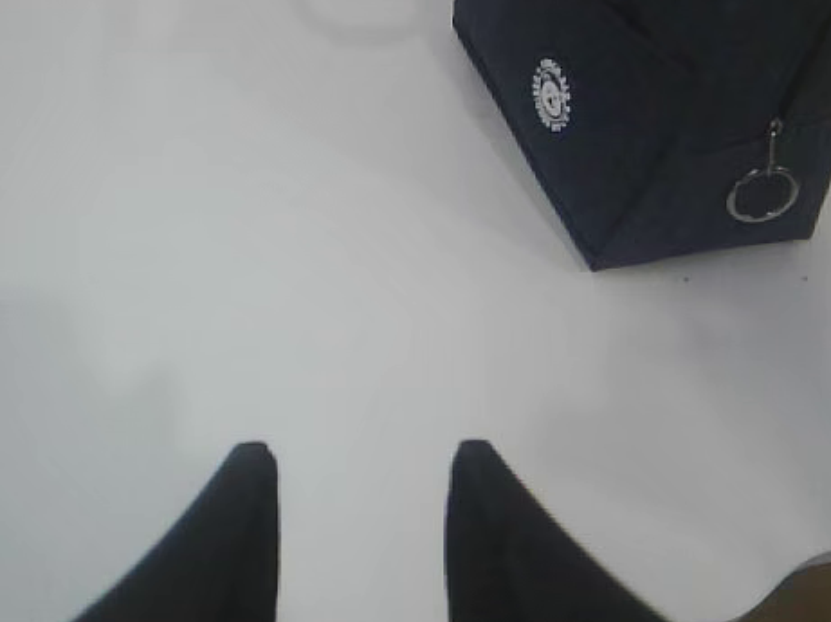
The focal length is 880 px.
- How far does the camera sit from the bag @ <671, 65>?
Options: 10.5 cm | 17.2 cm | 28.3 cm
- 28.3 cm
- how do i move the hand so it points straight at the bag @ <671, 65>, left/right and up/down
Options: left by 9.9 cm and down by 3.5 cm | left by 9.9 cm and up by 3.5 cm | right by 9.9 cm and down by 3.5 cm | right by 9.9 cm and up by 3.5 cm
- right by 9.9 cm and up by 3.5 cm
